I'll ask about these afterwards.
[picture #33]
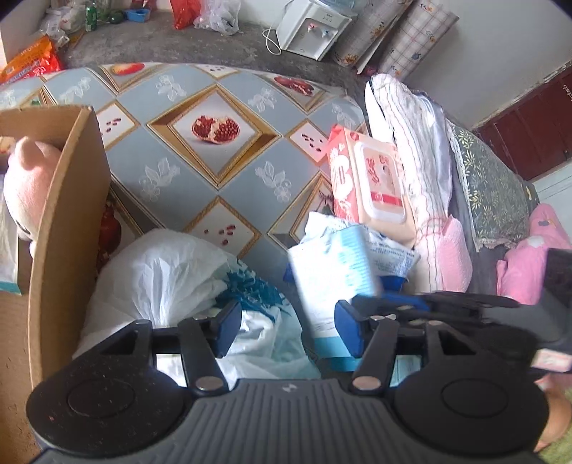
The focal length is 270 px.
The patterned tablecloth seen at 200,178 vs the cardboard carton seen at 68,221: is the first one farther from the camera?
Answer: Yes.
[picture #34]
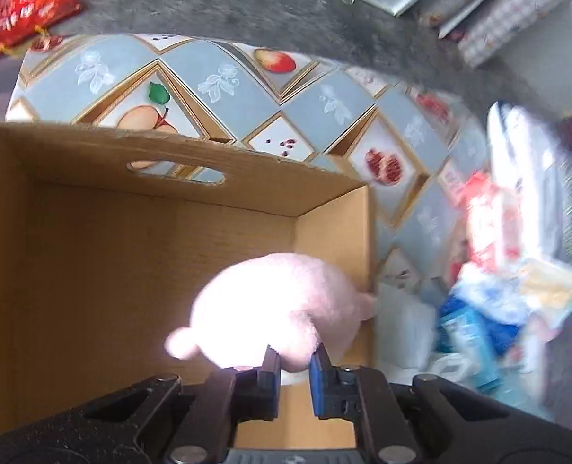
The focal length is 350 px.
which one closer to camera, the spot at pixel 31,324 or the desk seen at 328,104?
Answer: spot at pixel 31,324
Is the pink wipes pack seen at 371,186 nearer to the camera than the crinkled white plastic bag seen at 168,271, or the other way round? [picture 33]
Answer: crinkled white plastic bag
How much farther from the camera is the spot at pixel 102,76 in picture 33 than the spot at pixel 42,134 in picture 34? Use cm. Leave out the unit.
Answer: 7.3
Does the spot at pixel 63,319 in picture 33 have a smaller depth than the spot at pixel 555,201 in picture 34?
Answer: Yes.
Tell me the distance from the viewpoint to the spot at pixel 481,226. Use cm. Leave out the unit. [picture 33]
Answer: 45.5
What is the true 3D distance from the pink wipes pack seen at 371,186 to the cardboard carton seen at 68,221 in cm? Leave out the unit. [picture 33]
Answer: 32.7
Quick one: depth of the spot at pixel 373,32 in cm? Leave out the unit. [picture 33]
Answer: 113.3
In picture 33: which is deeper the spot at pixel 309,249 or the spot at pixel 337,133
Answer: spot at pixel 337,133
